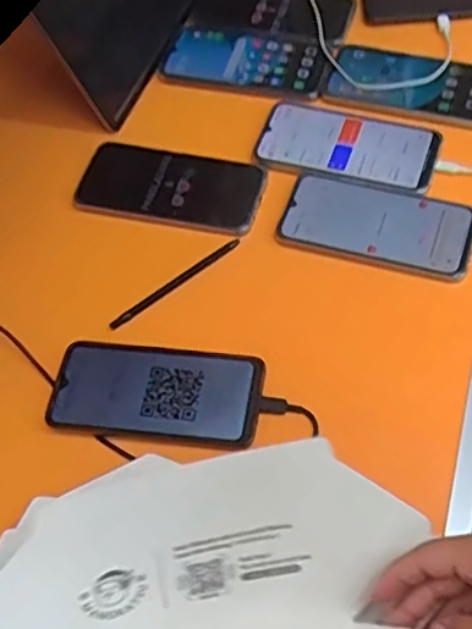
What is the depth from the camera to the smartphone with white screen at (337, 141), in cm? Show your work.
Opposite edges: (263, 129), (435, 163)
Actual size across the view ≈ 16.7 cm
Size in pixels = √((435 - 263)² + (163 - 129)²) = 175 px
Focal length ≈ 700 px
Distance from the camera = focal length × actual size / size in pixels = 700 × 16.7 / 175 = 66.8 cm
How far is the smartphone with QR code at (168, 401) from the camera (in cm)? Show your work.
Opposite edges: (55, 381), (259, 404)
Actual size across the view ≈ 16.3 cm
Size in pixels = √((259 - 55)² + (404 - 381)²) = 205 px
Distance from the camera = focal length × actual size / size in pixels = 700 × 16.3 / 205 = 55.7 cm
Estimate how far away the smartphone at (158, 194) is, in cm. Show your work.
Opposite edges: (82, 174), (259, 203)
Actual size across the view ≈ 16.8 cm
Size in pixels = √((259 - 82)² + (203 - 174)²) = 179 px
Distance from the camera = focal length × actual size / size in pixels = 700 × 16.8 / 179 = 65.7 cm
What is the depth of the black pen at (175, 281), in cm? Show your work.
Opposite edges: (110, 328), (239, 240)
Actual size across the view ≈ 13.6 cm
Size in pixels = √((239 - 110)² + (328 - 240)²) = 156 px
Distance from the camera = focal length × actual size / size in pixels = 700 × 13.6 / 156 = 61.0 cm
